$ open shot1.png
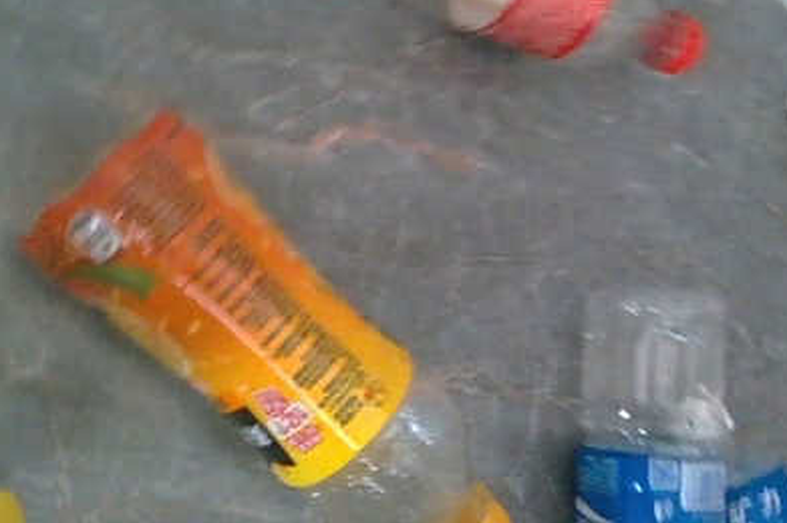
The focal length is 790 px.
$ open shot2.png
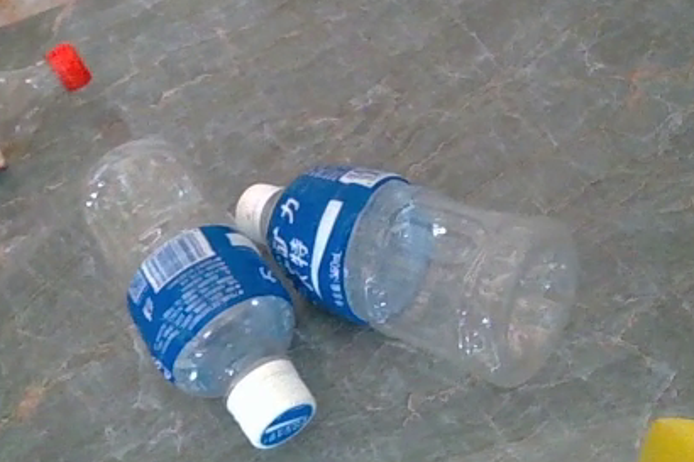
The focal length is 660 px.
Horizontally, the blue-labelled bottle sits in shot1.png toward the right.
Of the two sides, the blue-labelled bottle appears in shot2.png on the left.
